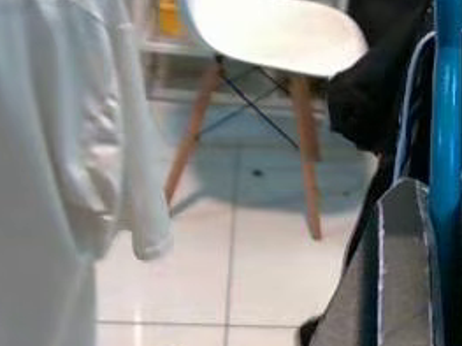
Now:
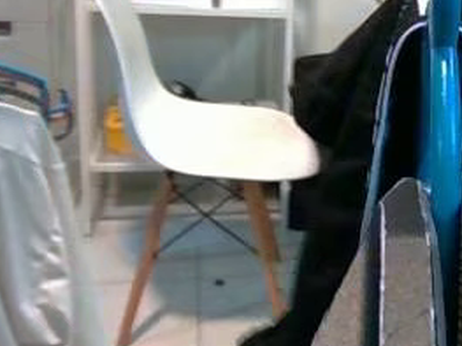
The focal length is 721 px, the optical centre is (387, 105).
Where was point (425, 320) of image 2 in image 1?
on the gripper
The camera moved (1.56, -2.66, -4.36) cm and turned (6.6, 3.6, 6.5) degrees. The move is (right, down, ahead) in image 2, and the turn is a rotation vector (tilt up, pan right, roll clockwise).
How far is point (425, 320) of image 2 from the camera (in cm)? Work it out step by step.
Same point in image 1: it moves with the camera, so can't triangulate
Estimated depth ≈ 7.3 cm
